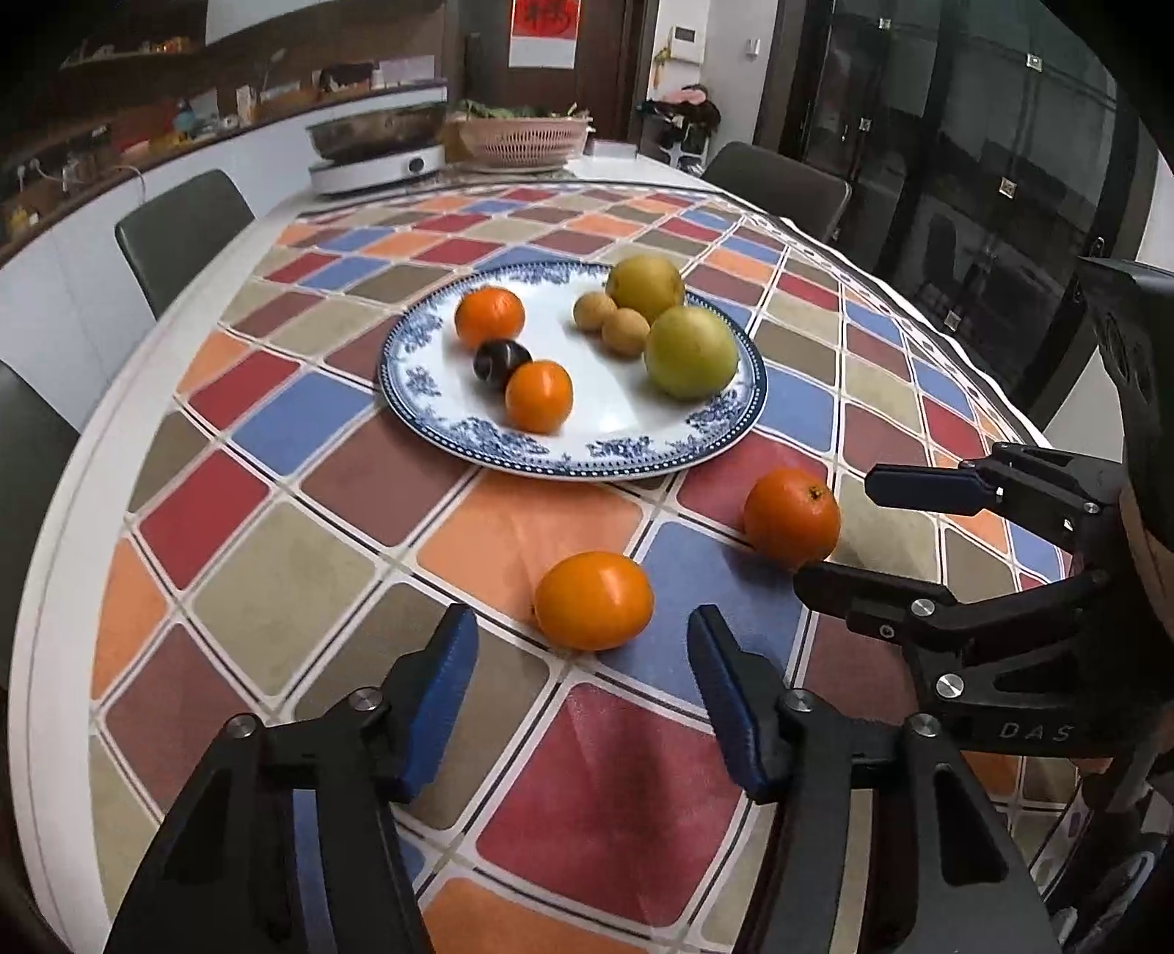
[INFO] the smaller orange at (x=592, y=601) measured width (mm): 38
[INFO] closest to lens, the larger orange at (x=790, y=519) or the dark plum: larger orange
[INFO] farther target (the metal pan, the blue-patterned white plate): metal pan
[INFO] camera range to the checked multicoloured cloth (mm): 119
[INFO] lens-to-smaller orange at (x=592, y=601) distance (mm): 131
